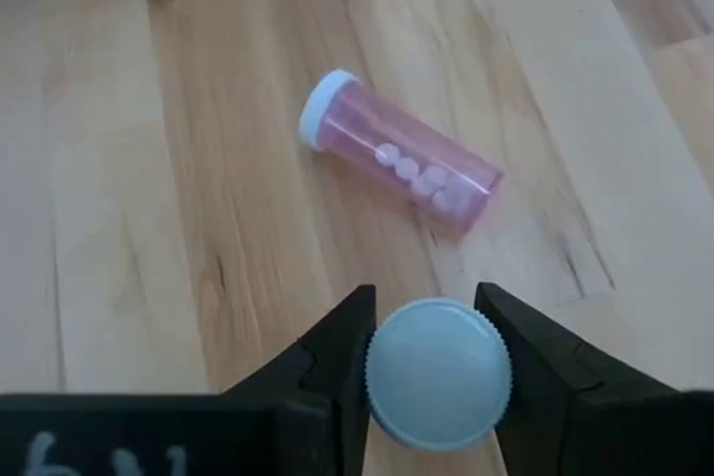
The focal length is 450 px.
The along-axis distance from the fingertips to the pink bottle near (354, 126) works out to 48 mm.
The lateral and vertical move bringing the gripper in line with the pink bottle is 19 mm to the left and 36 mm up.
